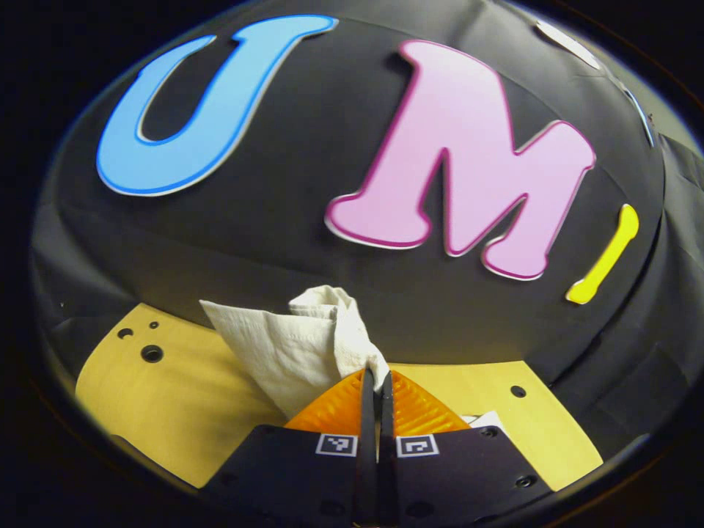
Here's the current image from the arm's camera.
### The surface at x=487, y=284 vs the trousers @ x=292, y=347: is the first one farther from the camera? Answer yes or no.
Yes.

### From the camera's point of view, which is nearer: the surface at x=380, y=115 or the surface at x=319, y=251?
surface at x=380, y=115

### Range to the surface at x=407, y=302, in cm?
30.8

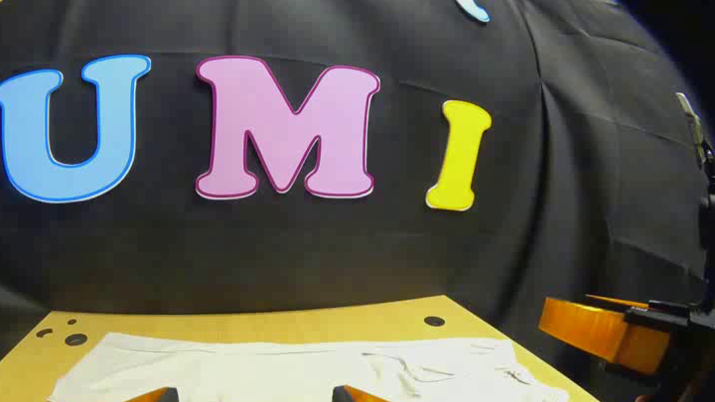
### The white trousers @ x=306, y=383 vs the wooden table @ x=216, y=324: is the first one farther from the camera? Answer yes or no.
No.

### Range to the surface at x=398, y=389, in cm?
45.8

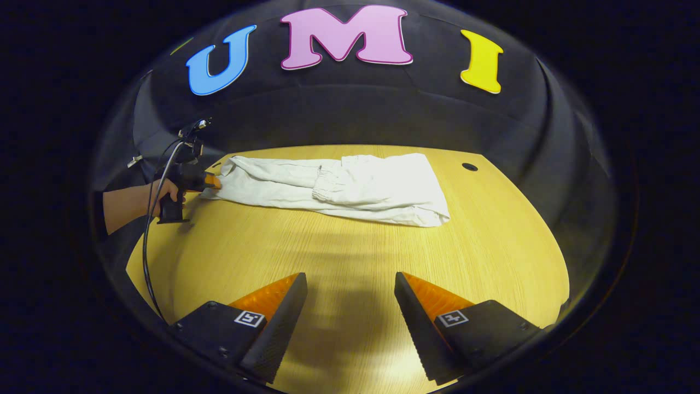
### The surface at x=301, y=190 vs the table @ x=350, y=262: is the first one farther from the camera? Answer yes or no.
Yes.

### Range to the gathered cuffs @ x=322, y=183, in cm?
33.6

